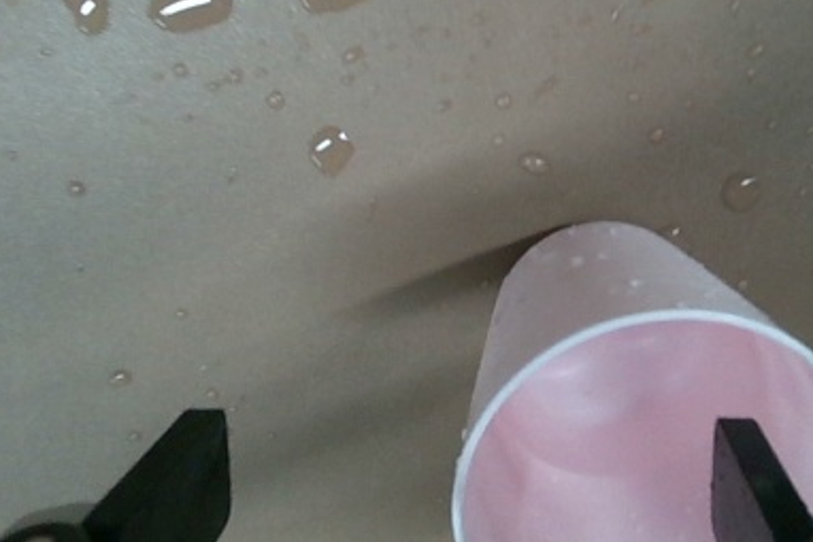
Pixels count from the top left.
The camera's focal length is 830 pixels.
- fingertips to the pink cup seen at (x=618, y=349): 7.4 centimetres.
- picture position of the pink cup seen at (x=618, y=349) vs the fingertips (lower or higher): Higher.
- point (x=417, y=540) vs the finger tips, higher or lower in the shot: Lower.
